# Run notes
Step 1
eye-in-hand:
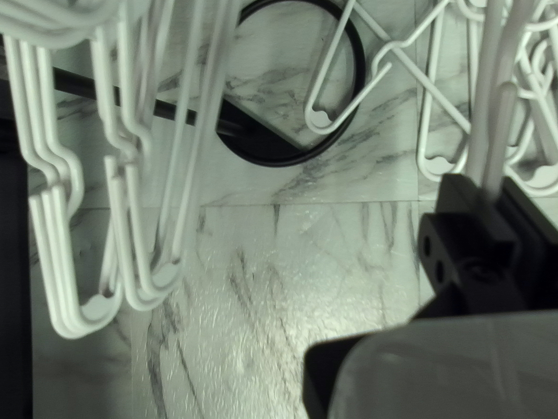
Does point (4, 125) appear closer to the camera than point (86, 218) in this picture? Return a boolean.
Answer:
false
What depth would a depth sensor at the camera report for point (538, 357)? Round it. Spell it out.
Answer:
eight centimetres
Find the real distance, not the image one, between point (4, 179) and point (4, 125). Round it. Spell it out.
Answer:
eight centimetres
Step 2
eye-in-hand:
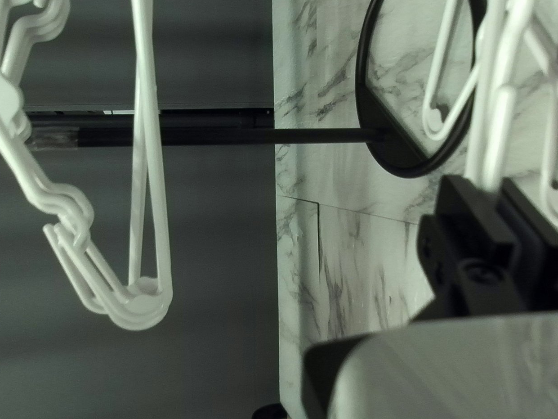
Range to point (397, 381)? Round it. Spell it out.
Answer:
seven centimetres
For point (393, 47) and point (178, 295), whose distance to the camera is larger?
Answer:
point (178, 295)
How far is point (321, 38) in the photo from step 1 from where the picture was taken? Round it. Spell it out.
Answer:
forty-five centimetres
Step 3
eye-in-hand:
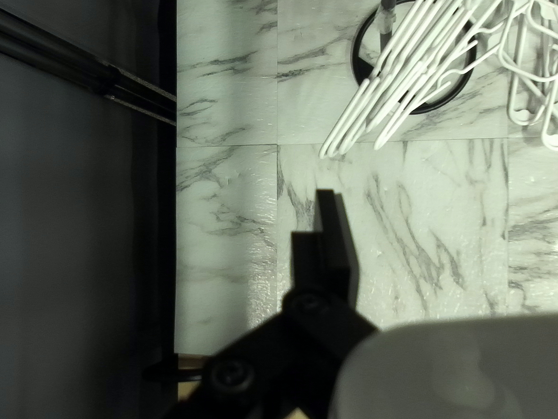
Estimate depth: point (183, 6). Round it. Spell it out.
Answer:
seventy-five centimetres
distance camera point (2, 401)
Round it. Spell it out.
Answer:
fifty-five centimetres
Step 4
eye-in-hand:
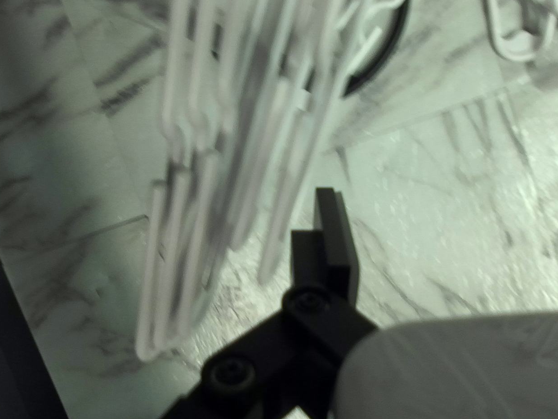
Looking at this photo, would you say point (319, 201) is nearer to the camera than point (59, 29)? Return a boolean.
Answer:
true
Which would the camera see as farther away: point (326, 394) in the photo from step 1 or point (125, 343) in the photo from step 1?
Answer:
point (125, 343) in the photo from step 1
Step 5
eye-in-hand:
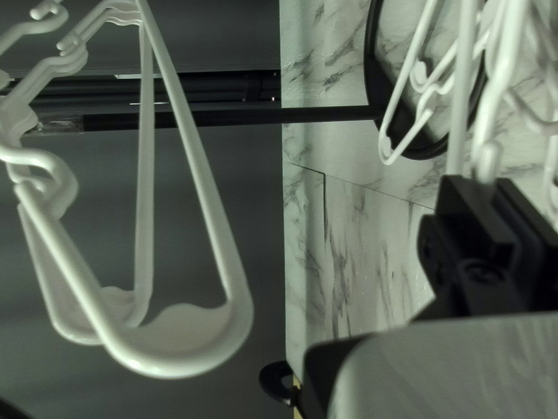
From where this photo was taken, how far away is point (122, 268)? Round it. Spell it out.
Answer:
seventy-seven centimetres
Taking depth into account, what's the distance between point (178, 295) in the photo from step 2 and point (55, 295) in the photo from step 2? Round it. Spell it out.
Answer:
eighteen centimetres
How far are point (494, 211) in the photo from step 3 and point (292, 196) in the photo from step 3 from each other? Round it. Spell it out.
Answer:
twenty-seven centimetres
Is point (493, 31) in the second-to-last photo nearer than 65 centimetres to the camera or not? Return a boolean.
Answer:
true
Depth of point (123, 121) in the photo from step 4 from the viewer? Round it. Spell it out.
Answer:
forty-two centimetres
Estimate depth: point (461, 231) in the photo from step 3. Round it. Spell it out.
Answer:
sixty-five centimetres
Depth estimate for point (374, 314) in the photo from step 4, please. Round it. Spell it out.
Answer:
forty-one centimetres
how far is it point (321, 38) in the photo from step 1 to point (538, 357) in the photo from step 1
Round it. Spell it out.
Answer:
forty-one centimetres
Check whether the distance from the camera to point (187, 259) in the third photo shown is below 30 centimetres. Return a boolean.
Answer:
false
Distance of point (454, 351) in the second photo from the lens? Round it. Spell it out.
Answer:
eight centimetres
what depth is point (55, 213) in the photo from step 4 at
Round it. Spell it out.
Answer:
forty-five centimetres
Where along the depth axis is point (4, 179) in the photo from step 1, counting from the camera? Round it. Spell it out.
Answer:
seventy centimetres
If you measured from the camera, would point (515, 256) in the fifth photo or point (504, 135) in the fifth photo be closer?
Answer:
point (515, 256) in the fifth photo
